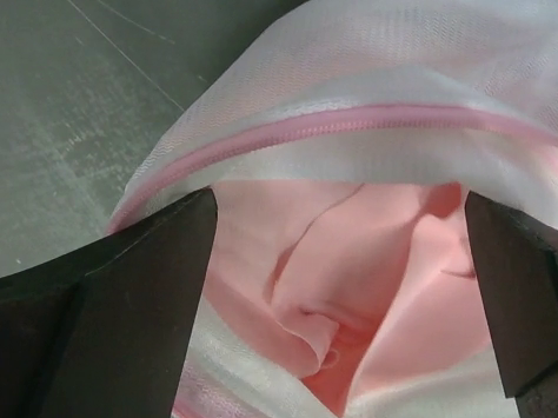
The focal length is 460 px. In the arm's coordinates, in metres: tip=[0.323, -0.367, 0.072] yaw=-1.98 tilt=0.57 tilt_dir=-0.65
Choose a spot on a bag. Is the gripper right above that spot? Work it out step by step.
Bag: pixel (344, 223)
Going straight down, the gripper lands at: (321, 146)
Offset right in the image ≈ 0.005 m
Offset up in the image ≈ -0.019 m
Image right, in the arm's axes = (cos(yaw), sin(yaw)) = (cos(-1.98), sin(-1.98)) = (-0.398, -0.917)
Image up, in the arm's axes = (-sin(yaw), cos(yaw)) = (0.917, -0.398)
Move = offset right × image right + offset up × image up = 0.005 × (-0.398, -0.917) + (-0.019) × (0.917, -0.398) = (-0.019, 0.003) m
New position = tip + move = (0.323, -0.367) + (-0.019, 0.003) = (0.304, -0.364) m
Length of the move = √((-0.019)² + 0.003²) = 0.019 m
Lined up (within 0.02 m)? 0.019 < 0.02, so yes
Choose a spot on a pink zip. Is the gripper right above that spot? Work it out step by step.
Pink zip: pixel (383, 117)
Going straight down, the gripper lands at: (321, 146)
Offset right in the image ≈ 0.008 m
Offset up in the image ≈ 0.034 m
Image right, in the arm's axes = (cos(yaw), sin(yaw)) = (cos(-1.98), sin(-1.98)) = (-0.398, -0.917)
Image up, in the arm's axes = (-sin(yaw), cos(yaw)) = (0.917, -0.398)
Move = offset right × image right + offset up × image up = 0.008 × (-0.398, -0.917) + 0.034 × (0.917, -0.398) = (0.028, -0.021) m
New position = tip + move = (0.323, -0.367) + (0.028, -0.021) = (0.351, -0.388) m
Length of the move = √(0.028² + (-0.021)²) = 0.035 m
Lined up (within 0.02 m)? 0.035 ≥ 0.02, so no
